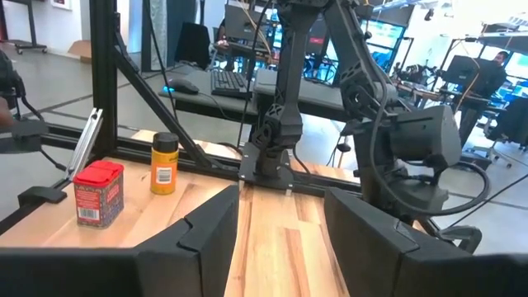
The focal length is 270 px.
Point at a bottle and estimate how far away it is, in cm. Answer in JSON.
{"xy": [163, 163], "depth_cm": 48.2}
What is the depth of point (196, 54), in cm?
442.4
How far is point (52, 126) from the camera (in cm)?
61.2
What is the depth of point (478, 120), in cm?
367.8
